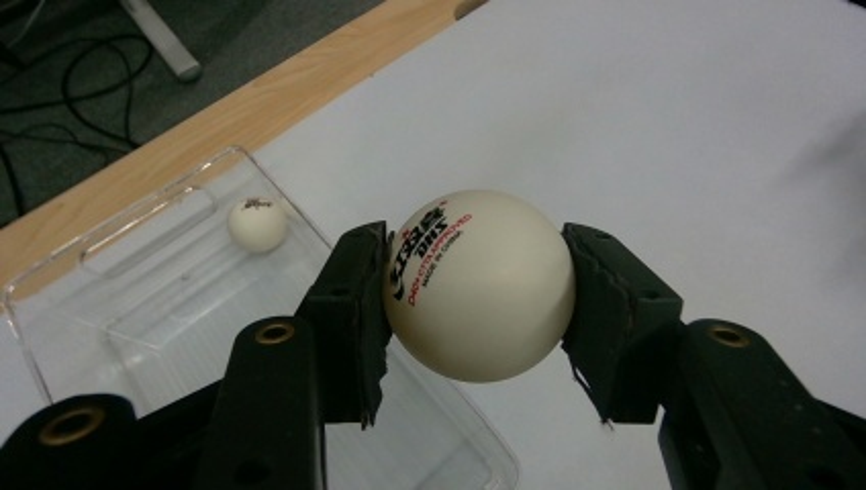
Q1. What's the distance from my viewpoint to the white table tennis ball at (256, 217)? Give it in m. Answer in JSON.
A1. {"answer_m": 0.299}

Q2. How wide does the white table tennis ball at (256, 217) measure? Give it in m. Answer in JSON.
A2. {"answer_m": 0.037}

